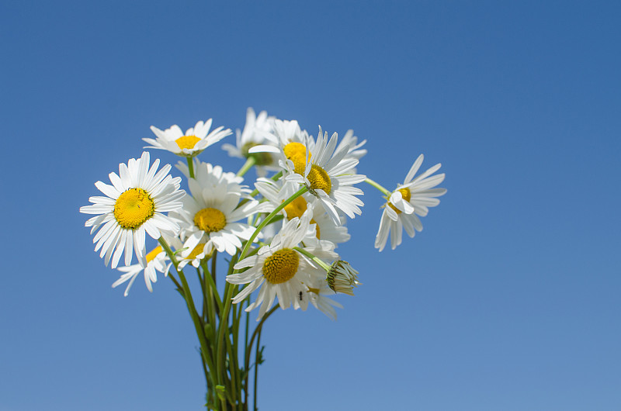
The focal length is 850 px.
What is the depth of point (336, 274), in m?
0.375
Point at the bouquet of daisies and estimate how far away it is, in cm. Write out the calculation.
Position in the image: (248, 233)
Edges: (108, 264), (443, 177)
Size in pixels = √((443 - 108)² + (264 - 177)²) = 346 px
Actual size ≈ 16.6 cm
Distance = focal length · actual size / size in pixels = 850 · 16.6 / 346 = 40.8 cm
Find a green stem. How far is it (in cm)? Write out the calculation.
Position in the image: (234, 287)
Edges: (217, 374), (304, 186)
Size in pixels = √((304 - 217)² + (374 - 186)²) = 207 px
Actual size ≈ 9.9 cm
Distance = focal length · actual size / size in pixels = 850 · 9.9 / 207 = 40.7 cm
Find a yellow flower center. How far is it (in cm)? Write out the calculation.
Position in the image: (133, 208)
Edges: (119, 224), (147, 194)
Size in pixels = √((147 - 119)² + (224 - 194)²) = 41 px
Actual size ≈ 1.9 cm
Distance = focal length · actual size / size in pixels = 850 · 1.9 / 41 = 39.4 cm
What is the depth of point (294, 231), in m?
0.376
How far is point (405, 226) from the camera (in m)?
0.447
